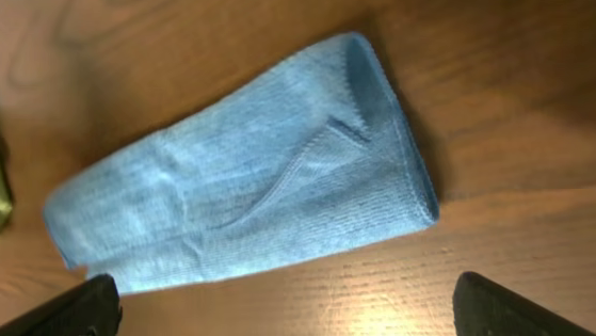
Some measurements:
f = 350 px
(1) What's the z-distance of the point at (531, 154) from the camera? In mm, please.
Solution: 159 millimetres
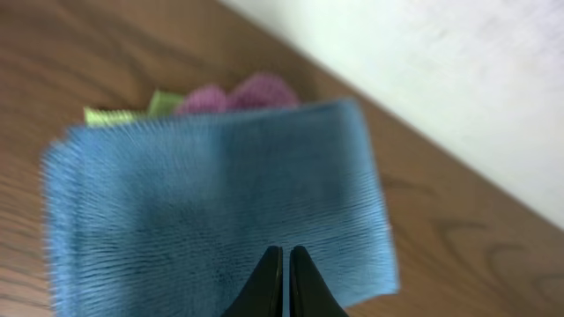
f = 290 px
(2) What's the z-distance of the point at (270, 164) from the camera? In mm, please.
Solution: 146 millimetres
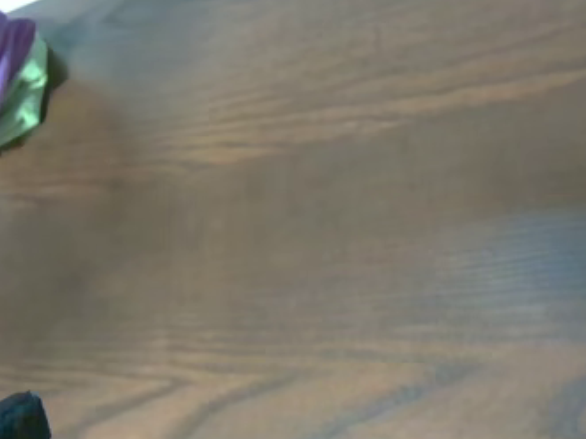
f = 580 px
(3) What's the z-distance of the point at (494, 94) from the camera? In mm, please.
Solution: 393 millimetres
